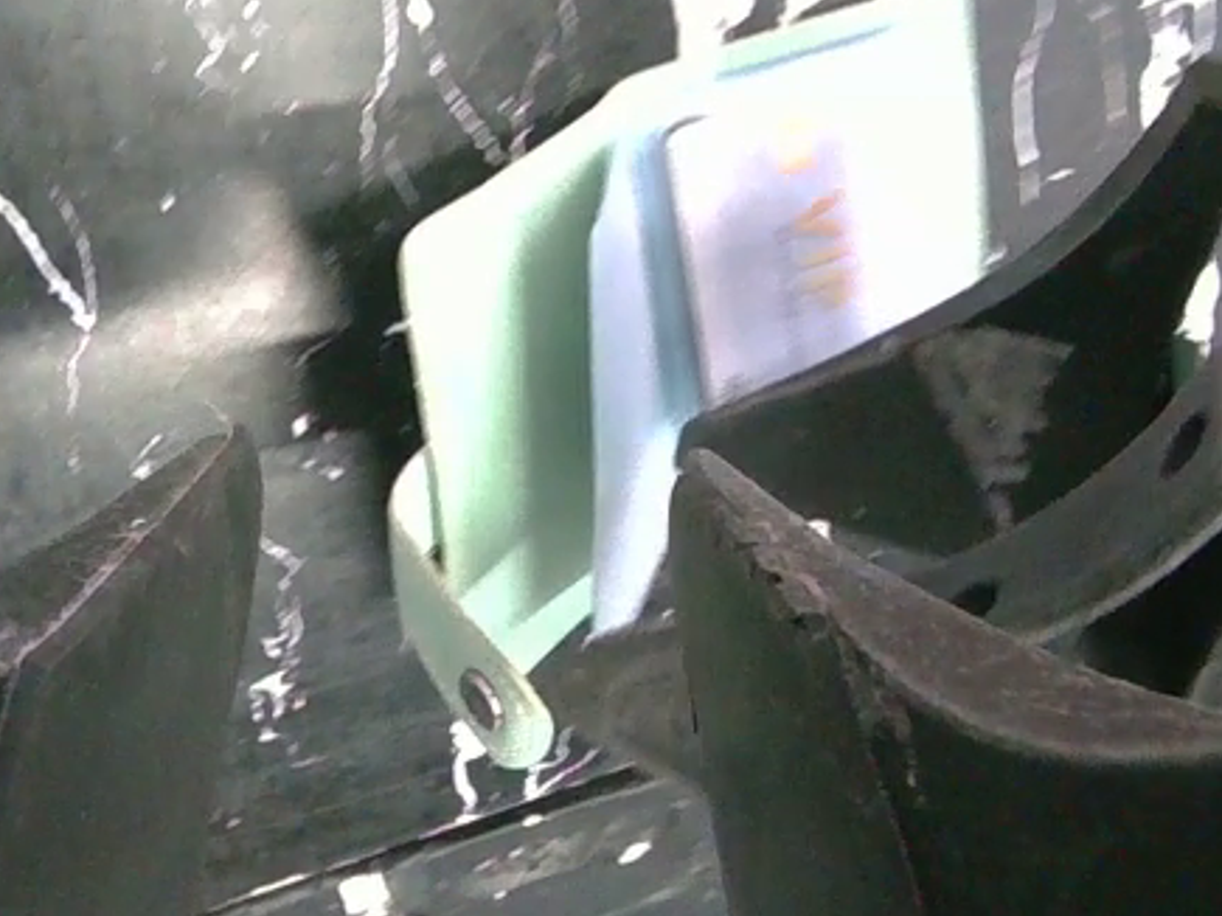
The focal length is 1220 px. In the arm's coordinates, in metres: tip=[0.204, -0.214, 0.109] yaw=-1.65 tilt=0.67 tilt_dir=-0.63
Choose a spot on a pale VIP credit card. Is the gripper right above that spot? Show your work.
Pale VIP credit card: at (807, 203)
Going straight down, the gripper lands at: (273, 271)
Offset right in the image ≈ 0.111 m
Offset up in the image ≈ 0.006 m
Image right, in the arm's axes = (cos(yaw), sin(yaw)) = (cos(-1.65), sin(-1.65)) = (-0.079, -0.997)
Image up, in the arm's axes = (-sin(yaw), cos(yaw)) = (0.997, -0.079)
Move = offset right × image right + offset up × image up = 0.111 × (-0.079, -0.997) + 0.006 × (0.997, -0.079) = (-0.003, -0.111) m
Target = tip + move = (0.204, -0.214) + (-0.003, -0.111) = (0.201, -0.325) m
Distance to move = √((-0.003)² + (-0.111)²) = 0.111 m
Lined up (within 0.02 m)? 0.111 ≥ 0.02, so no
